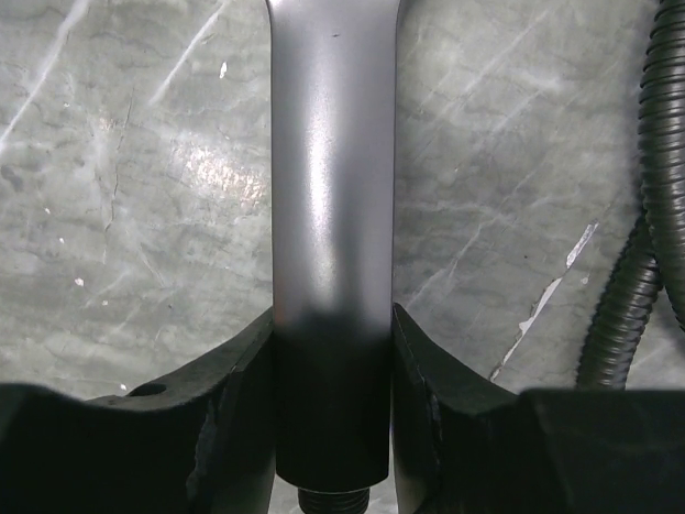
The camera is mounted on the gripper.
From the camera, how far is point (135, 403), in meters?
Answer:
0.063
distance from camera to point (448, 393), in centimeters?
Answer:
7.4
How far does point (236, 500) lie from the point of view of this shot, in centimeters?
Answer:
8.1
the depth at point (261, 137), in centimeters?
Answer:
13.4
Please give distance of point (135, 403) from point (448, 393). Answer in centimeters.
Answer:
4.9
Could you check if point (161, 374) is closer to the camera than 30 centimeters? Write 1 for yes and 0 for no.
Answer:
1
